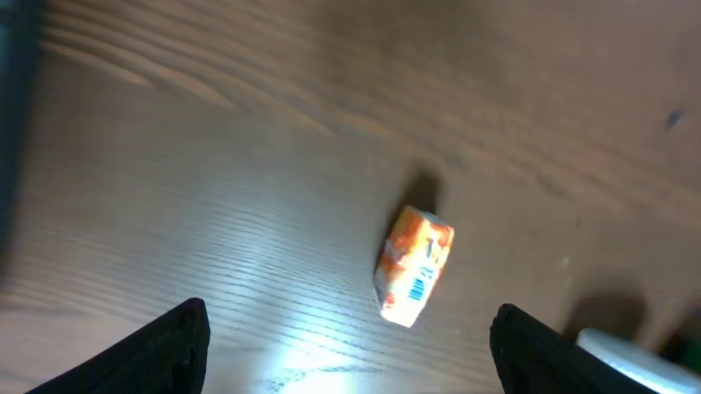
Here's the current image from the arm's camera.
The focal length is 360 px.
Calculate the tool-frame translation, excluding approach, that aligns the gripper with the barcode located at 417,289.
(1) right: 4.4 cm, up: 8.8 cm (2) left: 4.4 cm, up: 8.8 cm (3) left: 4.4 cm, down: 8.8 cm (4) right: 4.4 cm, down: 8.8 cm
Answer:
4
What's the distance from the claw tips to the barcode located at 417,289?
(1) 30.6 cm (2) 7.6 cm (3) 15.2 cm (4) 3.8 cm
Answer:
3
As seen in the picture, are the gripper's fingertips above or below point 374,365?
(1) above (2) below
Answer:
1
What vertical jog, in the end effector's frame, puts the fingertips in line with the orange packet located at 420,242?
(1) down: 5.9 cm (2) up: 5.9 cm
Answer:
1
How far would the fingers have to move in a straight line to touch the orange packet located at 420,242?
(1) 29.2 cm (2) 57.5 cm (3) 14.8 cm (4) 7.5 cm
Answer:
3
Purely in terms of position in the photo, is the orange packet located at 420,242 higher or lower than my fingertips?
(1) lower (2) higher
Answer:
2
